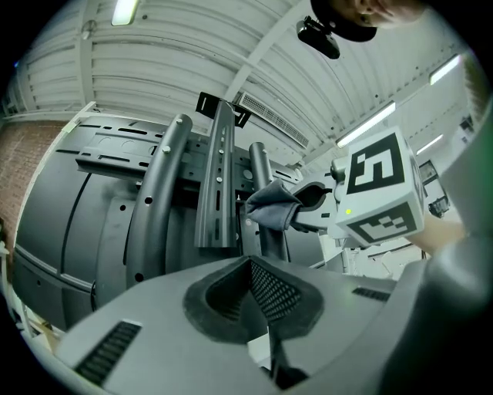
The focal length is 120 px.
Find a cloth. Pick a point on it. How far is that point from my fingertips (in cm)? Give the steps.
Where the fingertips would meet: pixel (254, 251), depth ≈ 11.0 cm
Cloth: pixel (273, 207), depth ≈ 17.2 cm
Forward = object depth − fingertip depth = 17.2 − 11.0 = 6.2 cm
Right of the fingertips ≈ 3.3 cm
Down from the fingertips ≈ -3.9 cm
Straight-line distance = √(forward² + right² + down²) = √(6.2² + 3.3² + (-3.9)²) = 8.0 cm
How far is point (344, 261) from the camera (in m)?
1.392
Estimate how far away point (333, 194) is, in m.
0.125
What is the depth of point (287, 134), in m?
1.441
